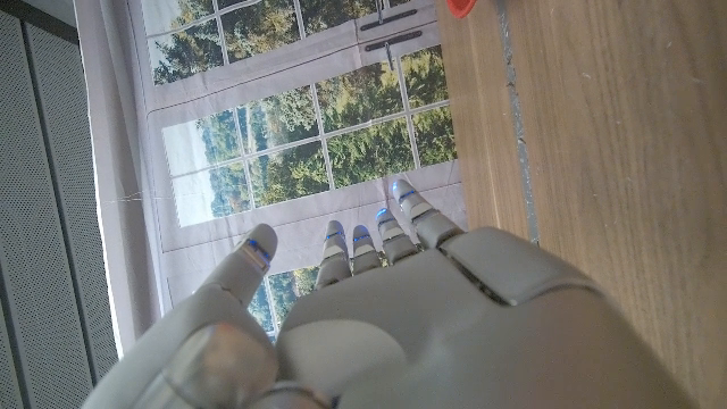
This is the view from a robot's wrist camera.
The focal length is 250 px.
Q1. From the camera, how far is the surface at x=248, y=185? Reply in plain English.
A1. Its depth is about 24.4 inches.

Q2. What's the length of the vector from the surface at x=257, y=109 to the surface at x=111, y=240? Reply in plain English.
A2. The distance is about 18.6 inches.

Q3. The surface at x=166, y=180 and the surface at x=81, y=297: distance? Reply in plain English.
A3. Estimated: 36.1 inches.

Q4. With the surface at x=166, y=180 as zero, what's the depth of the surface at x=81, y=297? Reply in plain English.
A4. The surface at x=81, y=297 is 17.3 inches farther back.

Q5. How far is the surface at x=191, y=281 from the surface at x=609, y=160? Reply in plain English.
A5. Roughly 30.6 inches.

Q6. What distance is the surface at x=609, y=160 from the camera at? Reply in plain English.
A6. Depth: 7.2 inches.

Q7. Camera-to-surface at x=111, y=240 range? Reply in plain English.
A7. Estimated at 25.0 inches.

